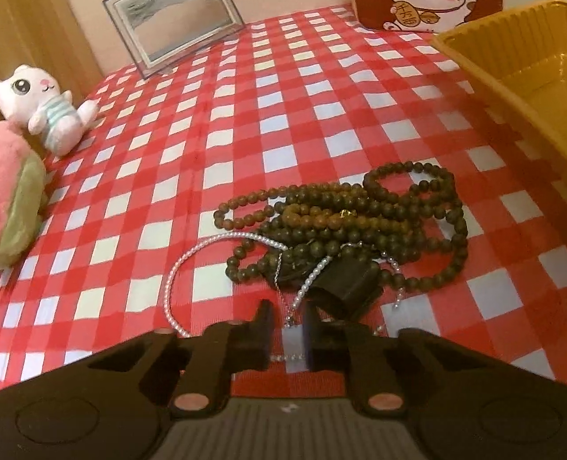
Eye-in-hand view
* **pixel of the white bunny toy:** column 40, row 106
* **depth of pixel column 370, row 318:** 16.7 cm
